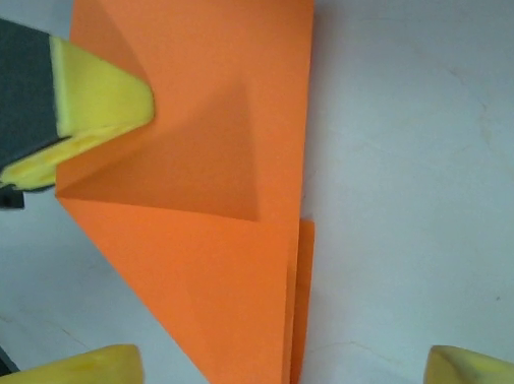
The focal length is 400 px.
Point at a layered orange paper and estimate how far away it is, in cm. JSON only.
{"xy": [189, 200], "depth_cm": 15.5}
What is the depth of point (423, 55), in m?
0.151
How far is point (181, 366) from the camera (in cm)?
20.6
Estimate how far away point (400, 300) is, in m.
0.148
